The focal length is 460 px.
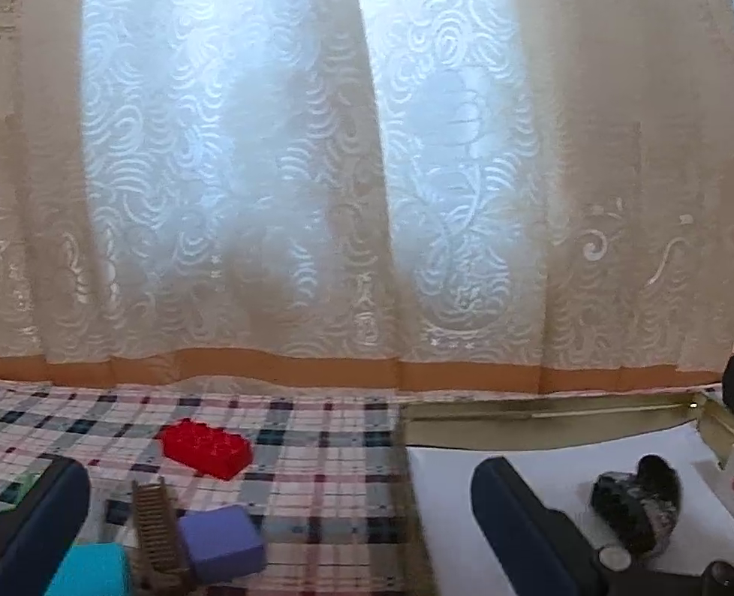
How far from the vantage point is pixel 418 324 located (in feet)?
1.393

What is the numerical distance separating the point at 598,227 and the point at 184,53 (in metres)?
0.426

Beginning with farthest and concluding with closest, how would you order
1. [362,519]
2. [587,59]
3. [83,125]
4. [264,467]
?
[587,59], [83,125], [264,467], [362,519]

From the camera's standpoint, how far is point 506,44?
34.3 centimetres

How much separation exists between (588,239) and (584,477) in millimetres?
226

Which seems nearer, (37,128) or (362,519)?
(362,519)

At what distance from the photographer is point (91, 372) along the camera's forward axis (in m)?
0.398

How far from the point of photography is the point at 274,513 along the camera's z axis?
255 millimetres

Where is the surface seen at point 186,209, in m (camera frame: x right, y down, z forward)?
(-0.164, -0.085, 0.397)

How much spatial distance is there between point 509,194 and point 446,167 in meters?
0.060

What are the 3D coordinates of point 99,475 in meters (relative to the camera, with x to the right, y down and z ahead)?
(-0.183, 0.124, 0.263)

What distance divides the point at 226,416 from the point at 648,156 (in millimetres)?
473

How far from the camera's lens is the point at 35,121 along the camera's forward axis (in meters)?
0.321

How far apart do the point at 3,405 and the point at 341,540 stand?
0.358 metres

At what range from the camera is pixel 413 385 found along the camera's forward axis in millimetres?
436

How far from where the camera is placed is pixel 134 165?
35.3 cm

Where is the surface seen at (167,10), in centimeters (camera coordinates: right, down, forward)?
(-17.3, -28.0, 34.5)

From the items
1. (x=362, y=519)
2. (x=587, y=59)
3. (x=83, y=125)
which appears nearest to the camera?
(x=362, y=519)

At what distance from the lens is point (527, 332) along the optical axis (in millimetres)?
425

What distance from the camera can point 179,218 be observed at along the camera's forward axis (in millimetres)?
395

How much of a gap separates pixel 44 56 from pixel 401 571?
49.4 cm

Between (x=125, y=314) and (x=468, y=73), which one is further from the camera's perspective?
(x=125, y=314)
